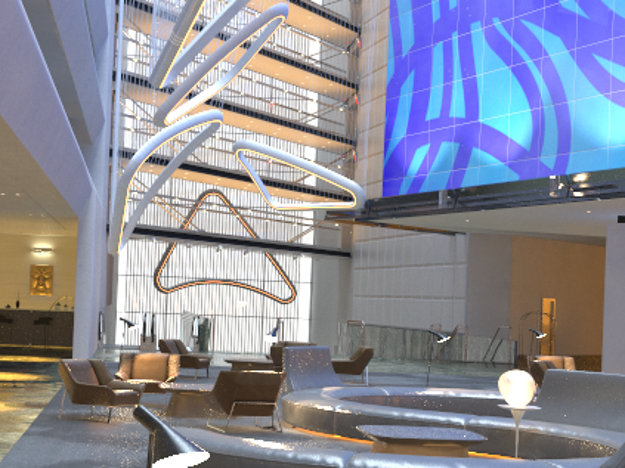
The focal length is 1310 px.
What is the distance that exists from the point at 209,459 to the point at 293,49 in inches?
1787

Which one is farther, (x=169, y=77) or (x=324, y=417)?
(x=169, y=77)

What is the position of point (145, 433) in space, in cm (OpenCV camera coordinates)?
(-197, 236, 1529)

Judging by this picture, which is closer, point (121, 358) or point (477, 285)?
point (121, 358)

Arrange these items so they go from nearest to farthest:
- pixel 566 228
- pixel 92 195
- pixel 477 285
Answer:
pixel 92 195, pixel 566 228, pixel 477 285

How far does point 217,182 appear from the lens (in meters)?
52.4

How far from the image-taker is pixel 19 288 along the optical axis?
41.9 metres

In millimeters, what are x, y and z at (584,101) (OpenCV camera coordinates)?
(6486, -3183, 32648)

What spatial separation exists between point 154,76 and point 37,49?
13.9 m

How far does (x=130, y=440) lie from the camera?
47.4 feet

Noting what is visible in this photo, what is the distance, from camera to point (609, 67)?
31.9 m

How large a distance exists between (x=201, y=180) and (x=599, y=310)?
645 inches

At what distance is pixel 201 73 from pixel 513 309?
20804 mm

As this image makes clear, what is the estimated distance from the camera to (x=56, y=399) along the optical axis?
766 inches

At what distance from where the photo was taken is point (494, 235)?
46891mm

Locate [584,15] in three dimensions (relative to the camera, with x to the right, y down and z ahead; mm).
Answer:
(6513, -5272, 32887)

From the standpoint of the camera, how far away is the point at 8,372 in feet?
82.8

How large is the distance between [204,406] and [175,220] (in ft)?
97.9

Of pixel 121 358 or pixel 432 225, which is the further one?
pixel 432 225

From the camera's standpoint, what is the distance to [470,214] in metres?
37.2

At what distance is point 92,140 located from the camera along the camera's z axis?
37.5m

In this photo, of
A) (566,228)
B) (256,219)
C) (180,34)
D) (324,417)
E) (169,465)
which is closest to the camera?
(169,465)

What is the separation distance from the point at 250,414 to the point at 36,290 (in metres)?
27.1
